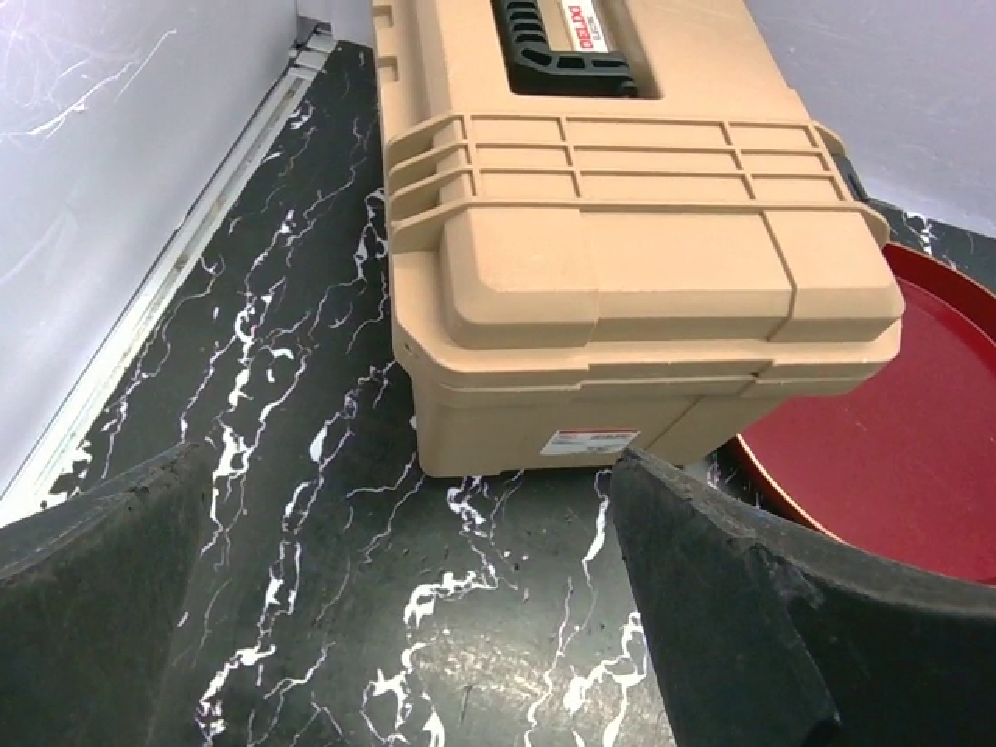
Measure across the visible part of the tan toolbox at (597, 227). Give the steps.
True span ≈ 23.0 cm
Edge pixels: (389, 240), (872, 210)
Span in pixels = √((872 - 389)² + (240 - 210)²) = 484 px
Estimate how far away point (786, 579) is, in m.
0.081
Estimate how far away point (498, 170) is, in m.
0.303
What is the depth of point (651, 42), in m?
0.367
